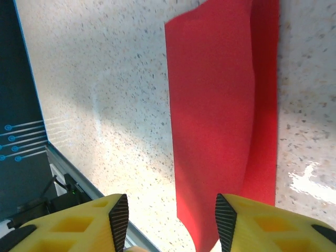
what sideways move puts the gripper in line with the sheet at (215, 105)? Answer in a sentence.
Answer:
Relative to the jaws, the side-to-side position of the sheet at (215, 105) is 34 millimeters to the right.
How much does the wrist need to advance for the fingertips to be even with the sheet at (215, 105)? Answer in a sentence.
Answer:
The fingertips would draw even with the sheet at (215, 105) after a forward move of 79 millimeters.
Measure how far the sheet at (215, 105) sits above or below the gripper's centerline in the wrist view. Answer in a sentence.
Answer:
The end-effector-frame vertical offset from the gripper line to the sheet at (215, 105) comes out to 19 millimeters up.
